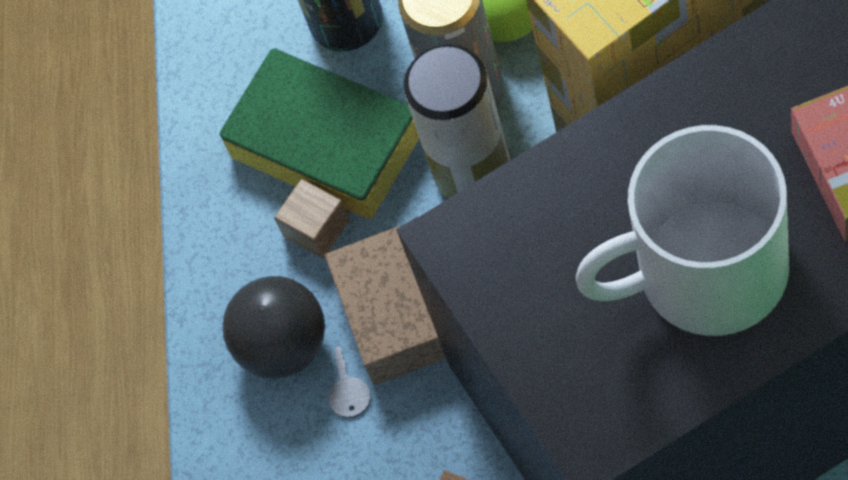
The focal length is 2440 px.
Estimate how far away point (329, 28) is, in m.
1.661
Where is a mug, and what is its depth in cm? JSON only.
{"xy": [702, 220], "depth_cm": 136.2}
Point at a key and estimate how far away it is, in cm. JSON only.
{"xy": [348, 392], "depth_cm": 158.6}
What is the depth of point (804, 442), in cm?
144.5
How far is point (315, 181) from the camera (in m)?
1.625
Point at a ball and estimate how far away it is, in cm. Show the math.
Location: (273, 327)
Edge pixels: (237, 291), (309, 363)
Apparent size = √((309 - 237)² + (363 - 291)²) = 102 px
Actual size ≈ 6.5 cm
Distance from the camera = focal length × actual size / apparent size = 2440 × 6.5 / 102 = 155.5 cm
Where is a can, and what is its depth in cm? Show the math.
Location: (455, 116)
Edge pixels: (417, 130), (494, 104)
Apparent size = √((494 - 417)² + (130 - 104)²) = 81 px
Actual size ≈ 5.1 cm
Distance from the camera = focal length × actual size / apparent size = 2440 × 5.1 / 81 = 153.6 cm
